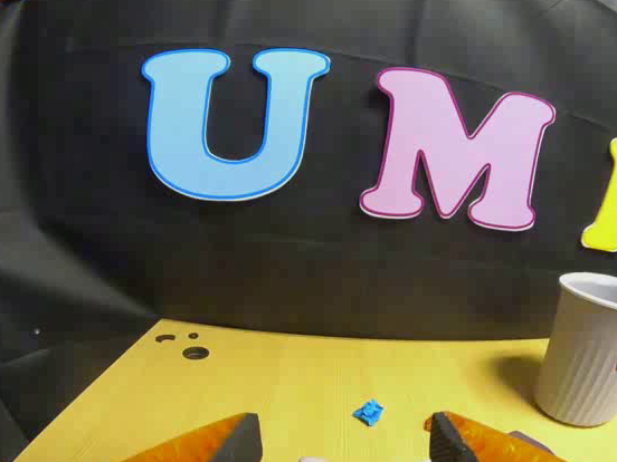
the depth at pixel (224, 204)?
62.2 cm.

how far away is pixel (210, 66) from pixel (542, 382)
81.3 cm.

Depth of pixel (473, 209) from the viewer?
59.0 cm.

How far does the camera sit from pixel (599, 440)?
31.4 cm.

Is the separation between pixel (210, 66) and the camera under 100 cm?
Yes.

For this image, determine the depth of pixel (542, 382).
44.3 cm.

